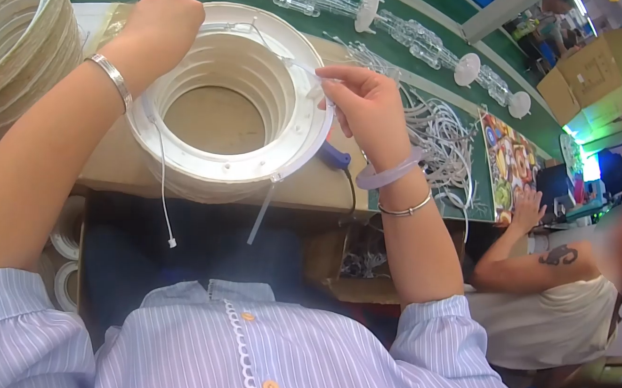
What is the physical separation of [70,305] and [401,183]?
3.721 feet

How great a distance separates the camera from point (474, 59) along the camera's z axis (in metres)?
0.636

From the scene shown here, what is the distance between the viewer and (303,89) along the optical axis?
326 millimetres

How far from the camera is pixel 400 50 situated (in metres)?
0.633

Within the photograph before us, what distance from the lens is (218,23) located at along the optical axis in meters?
0.288

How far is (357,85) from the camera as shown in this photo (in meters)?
0.266

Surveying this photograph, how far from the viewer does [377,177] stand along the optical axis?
26.9 cm

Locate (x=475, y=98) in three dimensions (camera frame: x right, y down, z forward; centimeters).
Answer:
(50.9, -28.5, 75.1)

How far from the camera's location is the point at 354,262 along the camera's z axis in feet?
3.366

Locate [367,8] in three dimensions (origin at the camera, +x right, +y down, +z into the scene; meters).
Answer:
(0.131, -0.390, 0.516)

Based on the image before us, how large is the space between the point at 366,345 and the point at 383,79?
0.802 feet

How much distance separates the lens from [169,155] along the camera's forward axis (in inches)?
9.89

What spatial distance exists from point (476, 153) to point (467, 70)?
226 mm

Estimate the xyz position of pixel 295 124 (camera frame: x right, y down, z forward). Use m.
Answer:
(-0.016, -0.074, 0.306)

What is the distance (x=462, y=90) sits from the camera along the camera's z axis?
71.8 centimetres
